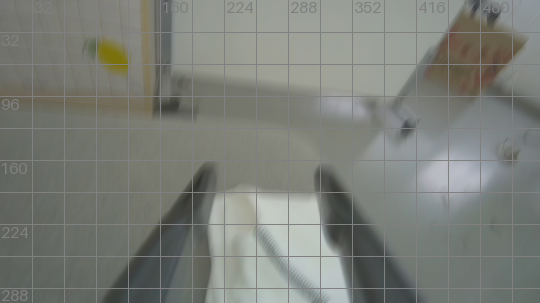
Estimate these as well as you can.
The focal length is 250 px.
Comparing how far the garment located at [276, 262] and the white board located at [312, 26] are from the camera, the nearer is the garment.
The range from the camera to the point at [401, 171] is 1.060 m.
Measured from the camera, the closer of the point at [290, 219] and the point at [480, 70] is the point at [290, 219].
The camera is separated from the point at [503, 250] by 0.889 m.
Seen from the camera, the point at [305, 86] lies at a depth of 1.124 m.
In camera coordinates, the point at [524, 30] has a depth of 2.244 m.
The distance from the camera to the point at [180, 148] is 0.298 m.
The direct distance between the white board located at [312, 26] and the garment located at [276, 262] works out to 0.936 m.
